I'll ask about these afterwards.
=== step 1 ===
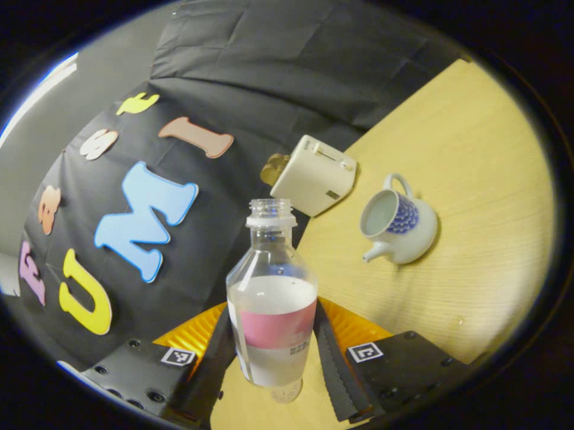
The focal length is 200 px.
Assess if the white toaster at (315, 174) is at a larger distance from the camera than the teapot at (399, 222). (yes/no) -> Yes
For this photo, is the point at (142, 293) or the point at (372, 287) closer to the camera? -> point at (372, 287)
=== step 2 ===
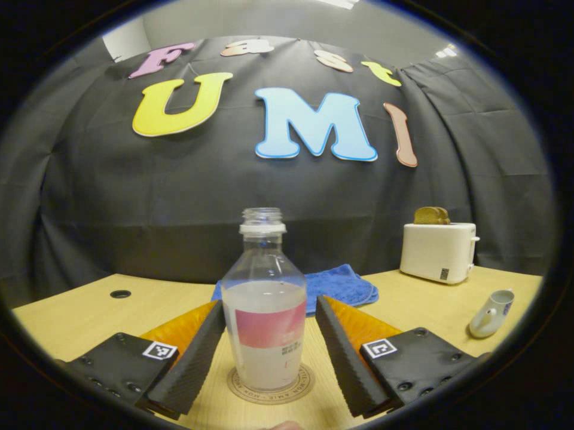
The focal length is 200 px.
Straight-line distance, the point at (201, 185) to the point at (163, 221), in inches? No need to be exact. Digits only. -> 6
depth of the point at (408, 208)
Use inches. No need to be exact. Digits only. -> 23
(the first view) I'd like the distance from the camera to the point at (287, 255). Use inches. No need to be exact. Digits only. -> 4
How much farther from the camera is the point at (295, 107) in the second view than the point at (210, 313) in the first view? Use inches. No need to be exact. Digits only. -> 16
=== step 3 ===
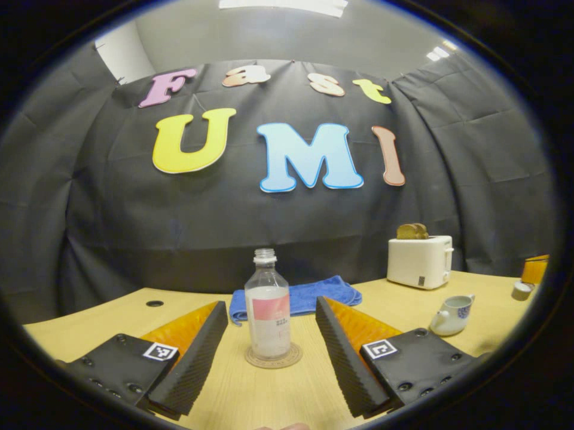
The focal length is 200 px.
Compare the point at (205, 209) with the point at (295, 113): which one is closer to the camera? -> point at (205, 209)
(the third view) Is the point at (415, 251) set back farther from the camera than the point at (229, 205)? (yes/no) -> No
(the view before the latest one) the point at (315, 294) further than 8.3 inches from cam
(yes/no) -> Yes
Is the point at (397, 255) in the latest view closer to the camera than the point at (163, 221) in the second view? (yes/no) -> No
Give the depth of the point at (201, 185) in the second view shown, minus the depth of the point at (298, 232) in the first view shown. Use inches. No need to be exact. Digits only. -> -6
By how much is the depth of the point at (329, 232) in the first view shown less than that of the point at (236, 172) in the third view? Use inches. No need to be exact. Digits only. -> 8
